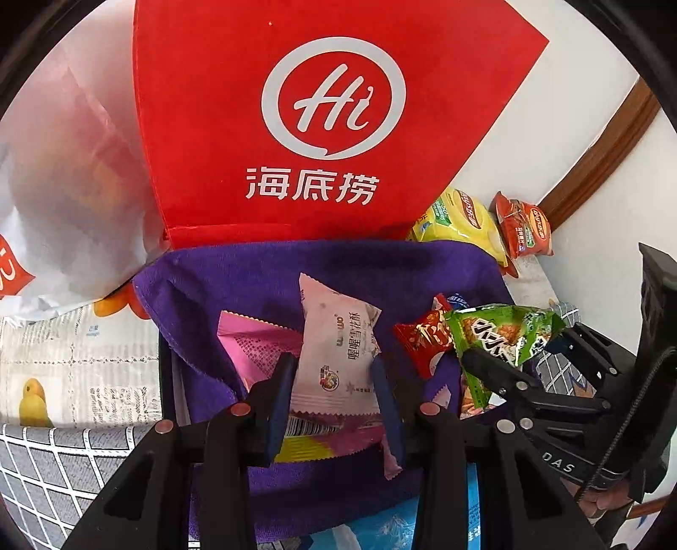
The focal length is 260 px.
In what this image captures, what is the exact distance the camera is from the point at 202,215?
0.553ft

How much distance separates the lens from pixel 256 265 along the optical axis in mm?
202

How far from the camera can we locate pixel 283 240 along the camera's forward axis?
207 millimetres

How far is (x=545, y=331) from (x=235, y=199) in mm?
228

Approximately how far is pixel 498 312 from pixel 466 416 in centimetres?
10.6

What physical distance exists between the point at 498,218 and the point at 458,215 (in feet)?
0.620

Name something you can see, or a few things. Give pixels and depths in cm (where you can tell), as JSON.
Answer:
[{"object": "darker pink wrapper", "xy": [254, 343]}, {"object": "pale pink snack packet", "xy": [338, 351], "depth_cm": 11.4}, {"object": "purple cloth-lined bin", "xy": [271, 271], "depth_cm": 21.0}, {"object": "white Miniso bag", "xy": [63, 191]}, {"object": "small red packet", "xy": [423, 343], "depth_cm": 21.2}]

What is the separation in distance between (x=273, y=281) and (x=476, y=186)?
0.370m

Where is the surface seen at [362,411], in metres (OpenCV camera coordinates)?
(0.013, 0.055, 0.114)

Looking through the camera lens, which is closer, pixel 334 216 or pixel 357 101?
pixel 357 101

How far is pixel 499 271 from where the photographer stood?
269 mm

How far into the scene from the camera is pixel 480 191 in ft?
1.233

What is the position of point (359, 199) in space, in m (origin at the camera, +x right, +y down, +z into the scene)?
(0.020, -0.073, 0.191)

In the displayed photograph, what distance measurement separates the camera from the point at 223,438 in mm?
62

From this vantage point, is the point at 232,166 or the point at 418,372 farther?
the point at 418,372

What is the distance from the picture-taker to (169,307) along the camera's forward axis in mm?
154

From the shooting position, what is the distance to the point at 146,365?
0.158m

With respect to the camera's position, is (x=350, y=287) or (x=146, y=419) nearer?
(x=146, y=419)
